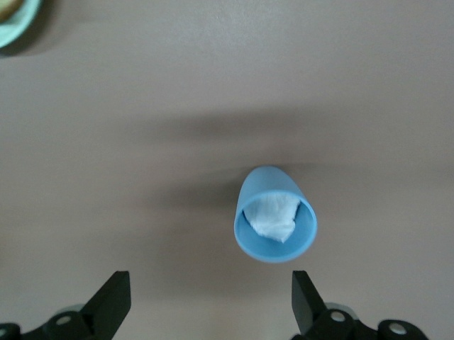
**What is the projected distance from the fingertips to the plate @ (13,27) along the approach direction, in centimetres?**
13.8 cm from the fingertips.

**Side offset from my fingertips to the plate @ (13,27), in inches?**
Roughly 8.4 in to the left.

